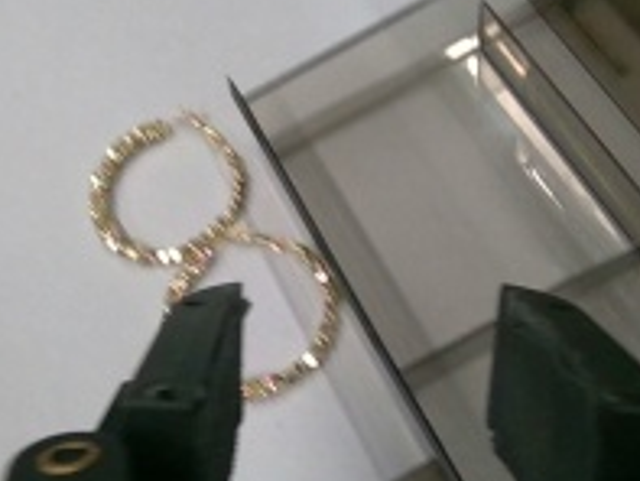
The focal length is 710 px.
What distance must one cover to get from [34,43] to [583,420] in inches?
8.29

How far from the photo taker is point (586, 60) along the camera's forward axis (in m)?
0.191

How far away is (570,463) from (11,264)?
16.4 centimetres

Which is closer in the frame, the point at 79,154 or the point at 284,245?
the point at 284,245

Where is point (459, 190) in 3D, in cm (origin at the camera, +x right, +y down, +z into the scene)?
(3.5, -1.2, 18.1)

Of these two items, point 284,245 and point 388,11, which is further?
point 388,11

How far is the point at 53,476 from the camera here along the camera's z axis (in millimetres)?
63

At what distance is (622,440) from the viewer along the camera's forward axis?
6.7 centimetres

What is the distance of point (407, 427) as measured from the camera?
15.8cm

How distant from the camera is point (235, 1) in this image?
0.220 metres

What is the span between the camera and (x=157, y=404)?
69 millimetres

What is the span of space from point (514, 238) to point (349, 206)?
4.2 centimetres

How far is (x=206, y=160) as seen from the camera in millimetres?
197

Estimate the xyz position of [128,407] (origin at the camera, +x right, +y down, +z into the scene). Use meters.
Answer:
(-0.019, 0.017, 0.070)

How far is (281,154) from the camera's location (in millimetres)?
194

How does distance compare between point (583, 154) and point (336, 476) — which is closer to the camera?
point (336, 476)

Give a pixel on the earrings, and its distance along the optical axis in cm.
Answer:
[170,196], 19.3 cm

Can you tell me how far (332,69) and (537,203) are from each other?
6.9cm
